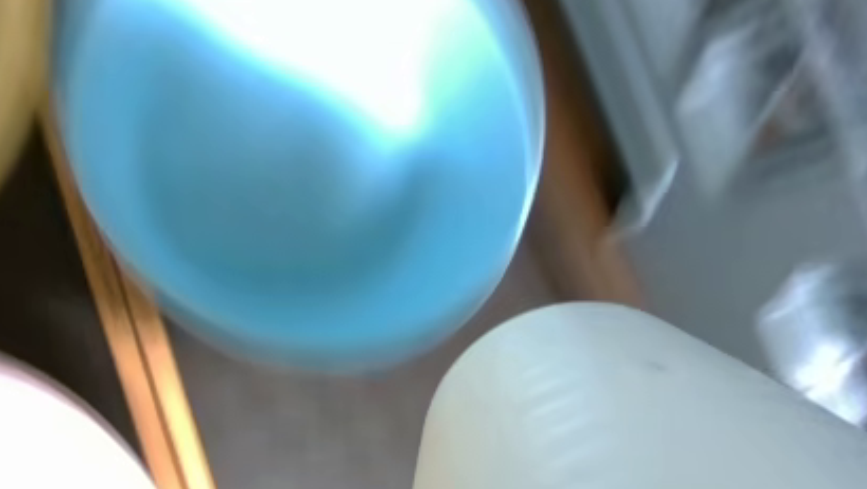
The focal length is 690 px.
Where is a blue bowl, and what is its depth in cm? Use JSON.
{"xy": [299, 92], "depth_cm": 21.5}
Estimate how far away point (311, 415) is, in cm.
21.8
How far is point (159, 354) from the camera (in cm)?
19.9
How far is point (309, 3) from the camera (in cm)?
19.6
